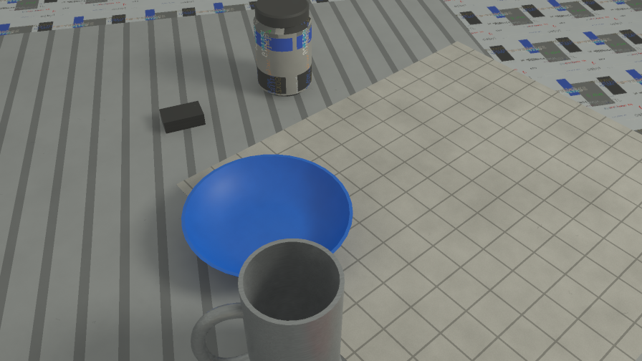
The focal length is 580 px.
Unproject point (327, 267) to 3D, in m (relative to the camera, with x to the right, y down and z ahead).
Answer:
(0.005, 0.059, 0.392)

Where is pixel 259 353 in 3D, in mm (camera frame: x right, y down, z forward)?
(-40, 114, 380)

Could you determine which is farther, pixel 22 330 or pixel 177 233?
pixel 177 233

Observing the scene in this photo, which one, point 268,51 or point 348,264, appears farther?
point 268,51

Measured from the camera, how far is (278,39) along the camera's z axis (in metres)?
0.641

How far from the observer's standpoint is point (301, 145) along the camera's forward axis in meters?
0.634

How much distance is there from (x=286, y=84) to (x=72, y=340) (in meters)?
0.364

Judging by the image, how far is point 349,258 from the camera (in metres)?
0.520

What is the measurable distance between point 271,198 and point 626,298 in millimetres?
330

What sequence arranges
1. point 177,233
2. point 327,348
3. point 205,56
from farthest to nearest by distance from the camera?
1. point 205,56
2. point 177,233
3. point 327,348

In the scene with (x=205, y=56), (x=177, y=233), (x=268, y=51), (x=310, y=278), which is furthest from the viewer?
(x=205, y=56)

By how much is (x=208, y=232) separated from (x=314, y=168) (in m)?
0.119

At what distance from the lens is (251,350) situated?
39.0 cm

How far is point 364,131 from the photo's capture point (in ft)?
2.142

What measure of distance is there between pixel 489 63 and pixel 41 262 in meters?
0.577

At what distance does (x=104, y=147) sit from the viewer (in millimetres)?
628

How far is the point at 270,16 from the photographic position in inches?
24.70

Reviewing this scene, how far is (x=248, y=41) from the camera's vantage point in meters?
0.793

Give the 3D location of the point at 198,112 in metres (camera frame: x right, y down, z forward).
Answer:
(-0.139, -0.076, 0.651)

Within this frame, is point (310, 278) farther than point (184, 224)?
No

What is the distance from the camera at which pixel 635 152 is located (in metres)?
0.631

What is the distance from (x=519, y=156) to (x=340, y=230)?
0.776 feet

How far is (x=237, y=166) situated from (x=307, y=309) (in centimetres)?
18.3
